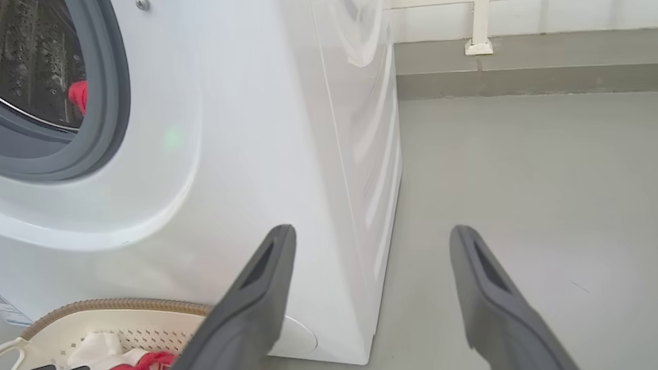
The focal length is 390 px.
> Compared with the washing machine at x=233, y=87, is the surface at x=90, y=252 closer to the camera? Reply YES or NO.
NO
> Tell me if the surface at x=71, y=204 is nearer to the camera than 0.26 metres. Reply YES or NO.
NO
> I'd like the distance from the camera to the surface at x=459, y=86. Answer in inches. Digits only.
34.9
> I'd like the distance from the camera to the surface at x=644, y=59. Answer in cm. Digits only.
78.9
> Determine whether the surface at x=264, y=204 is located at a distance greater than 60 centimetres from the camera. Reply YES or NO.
NO
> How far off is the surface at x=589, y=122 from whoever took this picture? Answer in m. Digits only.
0.751
